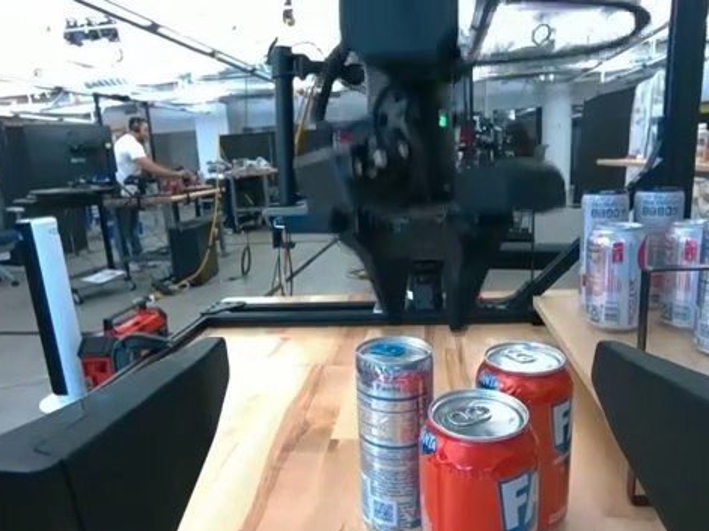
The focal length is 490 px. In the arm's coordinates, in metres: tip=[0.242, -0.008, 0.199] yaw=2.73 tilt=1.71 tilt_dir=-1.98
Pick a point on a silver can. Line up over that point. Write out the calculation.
Silver can: at (395, 436)
Going straight down, the gripper lands: below the picture
Offset right in the picture: about 0.000 m
Offset up in the picture: about 0.185 m
Picture right, in the arm's axes = (cos(yaw), sin(yaw)) = (cos(2.73), sin(2.73)) = (-0.916, 0.400)
Picture up, in the arm's axes = (-sin(yaw), cos(yaw)) = (-0.400, -0.916)
Move = offset right * picture right + offset up * picture up = 0.000 * (-0.916, 0.400) + 0.185 * (-0.400, -0.916) = (-0.074, -0.169) m
Goal = tip + move = (0.242, -0.008) + (-0.074, -0.169) = (0.168, -0.177) m
Distance to move = sqrt((-0.074)^2 + (-0.169)^2) = 0.184 m
Lined up before the move (within 0.02 m)? 0.184 >= 0.02, so no
